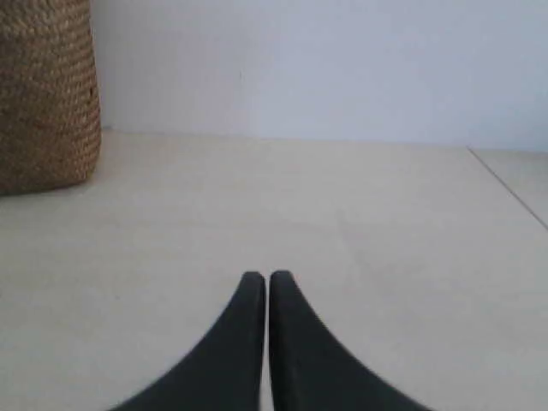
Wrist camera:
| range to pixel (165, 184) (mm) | 527 |
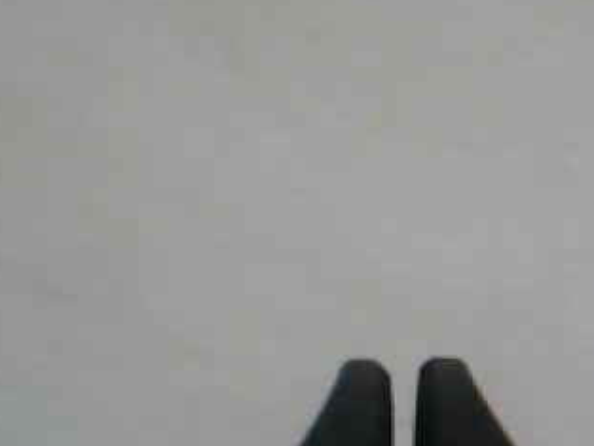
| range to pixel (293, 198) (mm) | 257 |
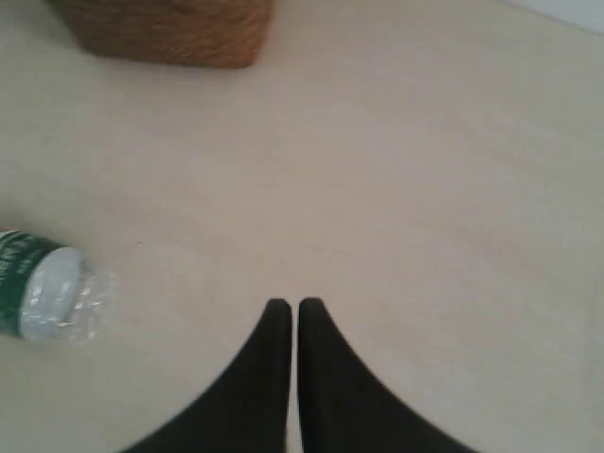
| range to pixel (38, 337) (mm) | 286 |
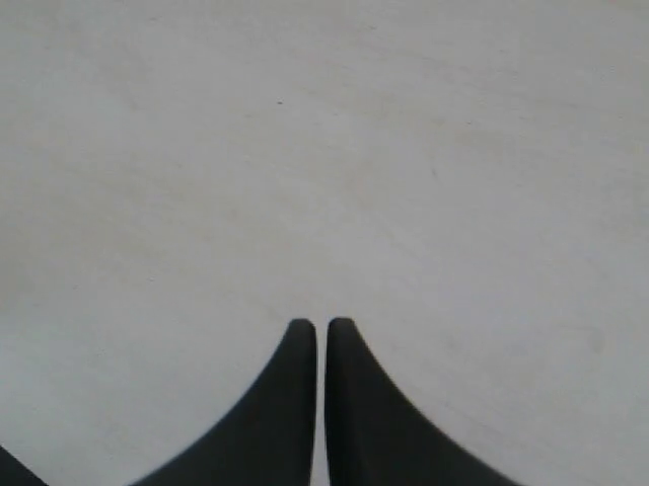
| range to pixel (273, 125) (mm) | 293 |
